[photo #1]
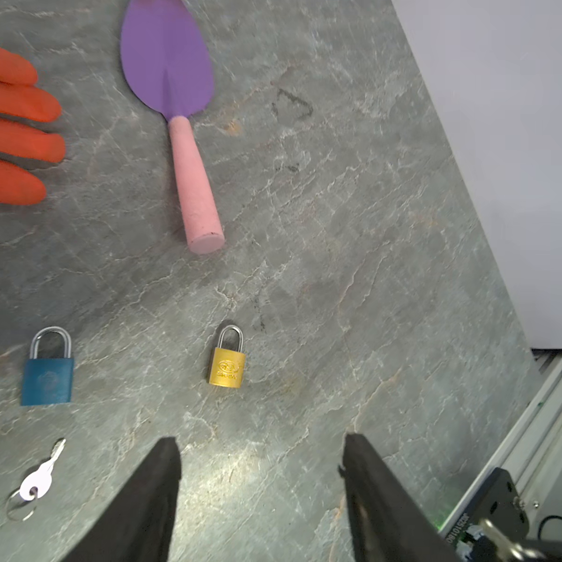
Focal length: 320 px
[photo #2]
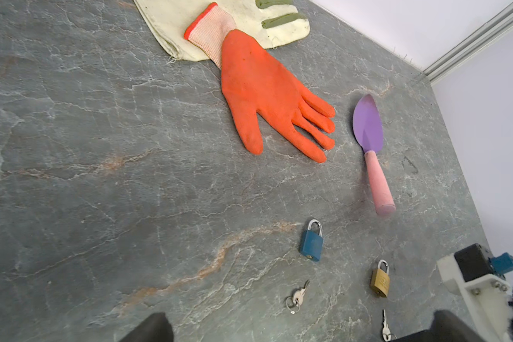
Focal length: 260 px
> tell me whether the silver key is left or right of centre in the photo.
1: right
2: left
1
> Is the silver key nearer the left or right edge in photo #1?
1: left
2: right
1
